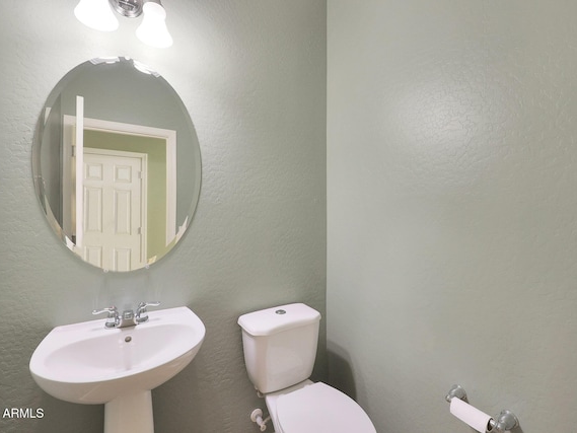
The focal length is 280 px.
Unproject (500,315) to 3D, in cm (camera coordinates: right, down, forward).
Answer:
(74, 35, 98)

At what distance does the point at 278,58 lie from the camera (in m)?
1.60

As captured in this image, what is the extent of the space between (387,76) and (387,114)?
180 mm

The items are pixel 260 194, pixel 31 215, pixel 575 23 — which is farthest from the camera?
pixel 260 194

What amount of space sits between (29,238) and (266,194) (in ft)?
3.23

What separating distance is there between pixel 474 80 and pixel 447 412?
1295 mm

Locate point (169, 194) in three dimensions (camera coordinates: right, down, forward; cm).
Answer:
(-55, -10, 133)

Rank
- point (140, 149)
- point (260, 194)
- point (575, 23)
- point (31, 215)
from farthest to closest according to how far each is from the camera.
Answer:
point (260, 194) > point (140, 149) > point (31, 215) > point (575, 23)

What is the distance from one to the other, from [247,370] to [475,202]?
4.19ft

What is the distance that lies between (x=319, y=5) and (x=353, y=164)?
103 centimetres

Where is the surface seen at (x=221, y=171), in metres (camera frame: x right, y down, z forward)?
(-0.33, -0.22, 1.43)

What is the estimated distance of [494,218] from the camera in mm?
996

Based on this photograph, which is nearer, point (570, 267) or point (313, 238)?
point (570, 267)

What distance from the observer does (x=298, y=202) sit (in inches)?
65.4

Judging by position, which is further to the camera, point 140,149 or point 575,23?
point 140,149

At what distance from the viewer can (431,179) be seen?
3.92 ft

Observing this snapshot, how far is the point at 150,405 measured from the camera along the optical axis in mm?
1056

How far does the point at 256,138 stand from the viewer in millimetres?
1519

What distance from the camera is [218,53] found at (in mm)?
1416

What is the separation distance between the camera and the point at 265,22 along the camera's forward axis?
5.10 feet

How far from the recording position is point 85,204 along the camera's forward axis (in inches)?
46.3

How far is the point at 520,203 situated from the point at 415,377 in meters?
0.85

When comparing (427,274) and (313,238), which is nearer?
(427,274)
